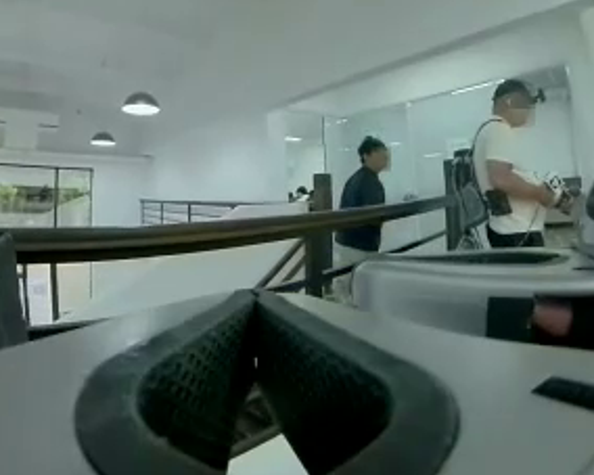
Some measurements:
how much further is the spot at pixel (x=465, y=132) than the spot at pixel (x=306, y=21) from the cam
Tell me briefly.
0.92 metres, approximately.
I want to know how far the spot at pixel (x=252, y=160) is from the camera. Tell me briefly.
That's 4.24 metres.
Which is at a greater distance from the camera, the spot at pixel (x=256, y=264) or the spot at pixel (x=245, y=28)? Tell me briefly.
The spot at pixel (x=245, y=28), by depth.
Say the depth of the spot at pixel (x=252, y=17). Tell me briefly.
The depth is 3.39 metres.
